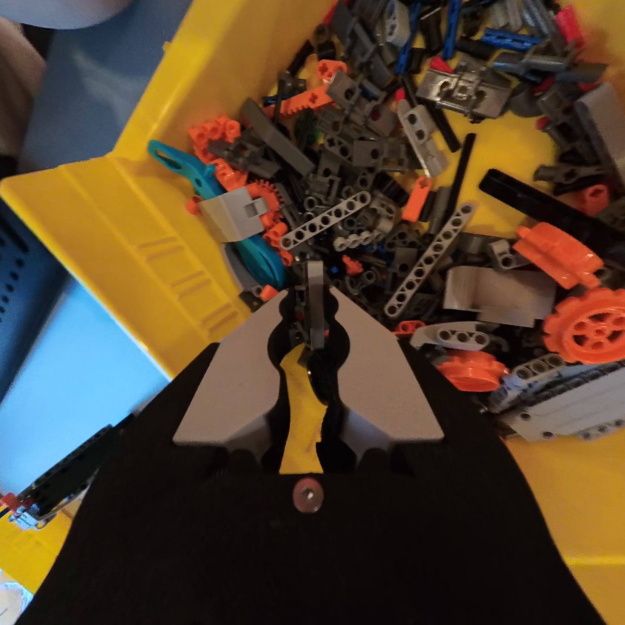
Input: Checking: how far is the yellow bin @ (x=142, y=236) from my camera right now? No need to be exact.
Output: 13 centimeters.
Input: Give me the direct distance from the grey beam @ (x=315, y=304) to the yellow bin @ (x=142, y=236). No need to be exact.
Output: 9 centimeters.
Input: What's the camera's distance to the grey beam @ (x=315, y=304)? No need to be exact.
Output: 14 centimeters.
